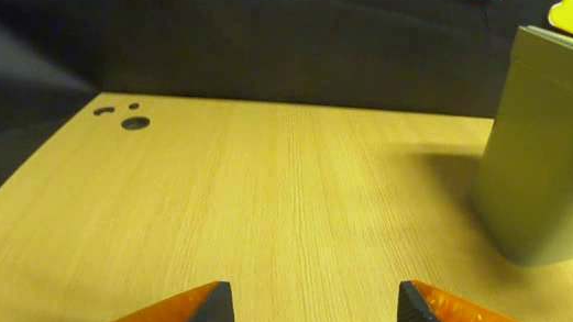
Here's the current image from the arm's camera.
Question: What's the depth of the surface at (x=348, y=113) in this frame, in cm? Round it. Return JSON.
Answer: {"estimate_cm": 72}

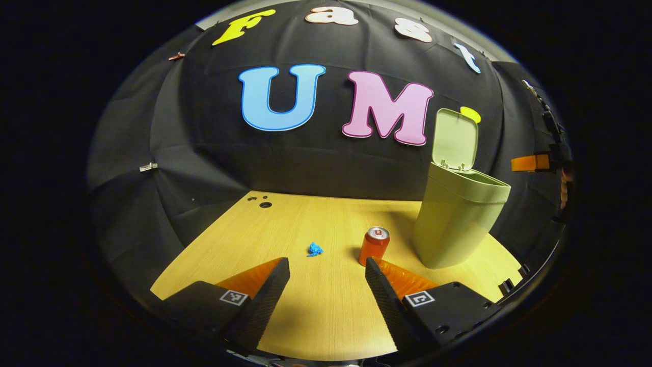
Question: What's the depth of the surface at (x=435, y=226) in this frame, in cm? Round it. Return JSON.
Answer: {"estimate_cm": 34}

